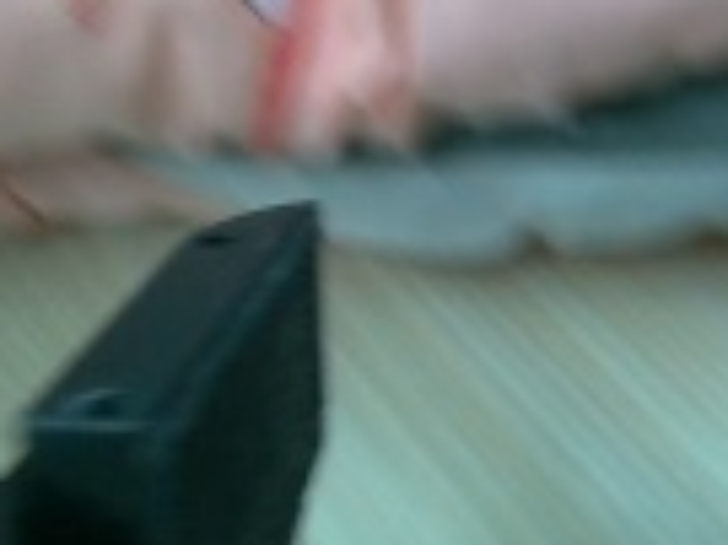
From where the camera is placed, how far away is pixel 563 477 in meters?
0.153

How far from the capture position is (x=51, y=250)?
0.625 ft

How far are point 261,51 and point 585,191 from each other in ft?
0.152

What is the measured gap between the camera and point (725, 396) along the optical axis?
15.3 centimetres

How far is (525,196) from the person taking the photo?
0.160 metres

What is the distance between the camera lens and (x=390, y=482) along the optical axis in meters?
0.159

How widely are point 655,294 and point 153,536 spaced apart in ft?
0.349

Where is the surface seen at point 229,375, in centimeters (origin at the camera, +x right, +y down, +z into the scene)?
(-0.8, 0.6, 7.9)

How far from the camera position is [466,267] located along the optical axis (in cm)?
17.2

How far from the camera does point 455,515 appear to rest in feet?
0.506

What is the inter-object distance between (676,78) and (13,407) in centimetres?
10.4

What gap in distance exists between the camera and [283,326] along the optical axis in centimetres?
9.0

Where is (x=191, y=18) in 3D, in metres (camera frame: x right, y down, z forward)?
(-0.021, -0.032, 0.153)

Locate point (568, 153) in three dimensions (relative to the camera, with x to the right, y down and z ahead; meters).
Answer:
(0.028, -0.016, 0.158)

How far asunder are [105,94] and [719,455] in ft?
0.304

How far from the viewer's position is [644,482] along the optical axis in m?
0.150
